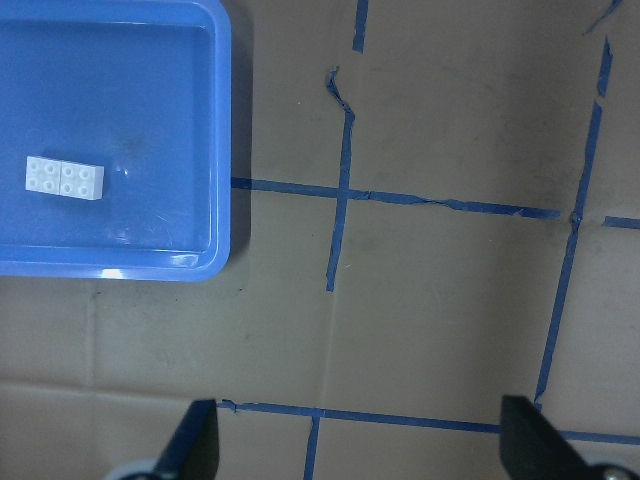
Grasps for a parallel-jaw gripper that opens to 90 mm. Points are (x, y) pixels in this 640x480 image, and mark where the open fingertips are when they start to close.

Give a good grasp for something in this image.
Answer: [[66, 204], [70, 149]]

